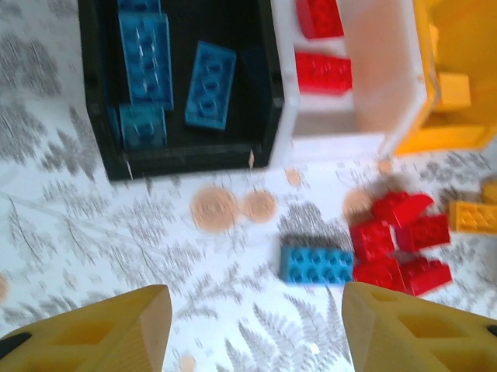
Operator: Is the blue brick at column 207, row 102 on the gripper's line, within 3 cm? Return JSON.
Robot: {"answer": false}
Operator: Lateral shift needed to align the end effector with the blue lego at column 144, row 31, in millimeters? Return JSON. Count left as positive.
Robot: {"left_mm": 79}
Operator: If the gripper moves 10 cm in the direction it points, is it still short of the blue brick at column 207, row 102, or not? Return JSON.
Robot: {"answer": true}
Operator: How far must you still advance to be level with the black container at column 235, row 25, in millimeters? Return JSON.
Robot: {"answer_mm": 219}
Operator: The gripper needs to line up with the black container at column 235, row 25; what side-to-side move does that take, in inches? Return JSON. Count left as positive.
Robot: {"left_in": 0.6}
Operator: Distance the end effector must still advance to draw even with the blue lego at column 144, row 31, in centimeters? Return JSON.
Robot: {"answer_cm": 17.1}
